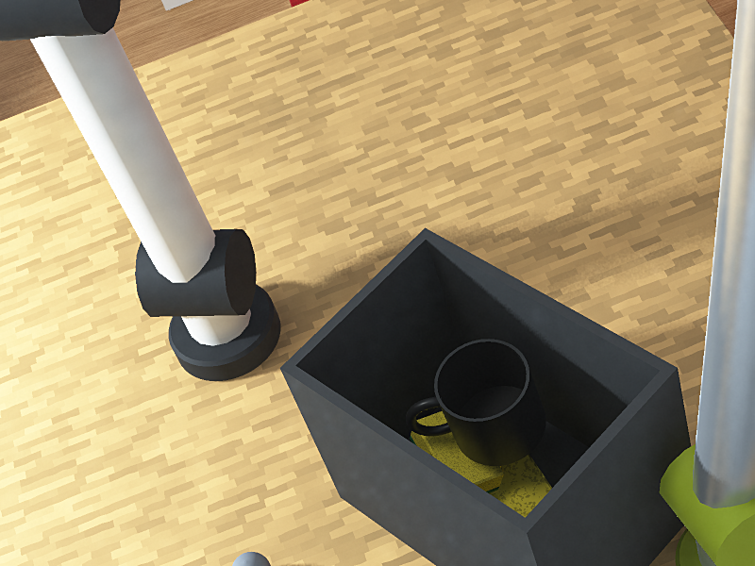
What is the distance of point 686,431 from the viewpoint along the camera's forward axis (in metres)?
1.494

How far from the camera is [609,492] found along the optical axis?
1.434 m

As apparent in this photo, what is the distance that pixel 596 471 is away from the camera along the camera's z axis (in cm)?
140.0

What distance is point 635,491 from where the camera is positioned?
4.828 ft

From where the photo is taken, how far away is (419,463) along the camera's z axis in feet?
4.696

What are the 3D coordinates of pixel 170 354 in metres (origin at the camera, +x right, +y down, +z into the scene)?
(-0.232, 0.080, 1.872)

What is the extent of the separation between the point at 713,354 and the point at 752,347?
0.037 meters

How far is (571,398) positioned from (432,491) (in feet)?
0.700

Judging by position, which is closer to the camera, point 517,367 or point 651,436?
point 651,436

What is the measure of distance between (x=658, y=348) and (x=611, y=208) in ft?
0.677

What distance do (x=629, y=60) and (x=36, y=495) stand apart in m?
0.854

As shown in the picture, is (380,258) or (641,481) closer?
(641,481)

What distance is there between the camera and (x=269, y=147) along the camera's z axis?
2.051 m

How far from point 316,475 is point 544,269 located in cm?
34.0

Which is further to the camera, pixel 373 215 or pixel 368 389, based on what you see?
pixel 373 215

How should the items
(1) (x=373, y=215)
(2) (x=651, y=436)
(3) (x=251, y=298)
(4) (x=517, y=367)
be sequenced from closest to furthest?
(2) (x=651, y=436), (4) (x=517, y=367), (3) (x=251, y=298), (1) (x=373, y=215)

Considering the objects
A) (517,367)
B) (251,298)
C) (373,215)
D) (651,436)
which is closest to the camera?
(651,436)

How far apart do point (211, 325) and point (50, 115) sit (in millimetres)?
540

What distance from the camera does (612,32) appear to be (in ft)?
6.683

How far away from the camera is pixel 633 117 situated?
1.937m

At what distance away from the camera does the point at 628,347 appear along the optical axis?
1.452 meters

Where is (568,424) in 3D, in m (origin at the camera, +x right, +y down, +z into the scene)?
(0.189, 0.140, 1.655)

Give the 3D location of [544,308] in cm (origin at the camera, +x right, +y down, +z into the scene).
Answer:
(15.0, 2.3, 150.9)
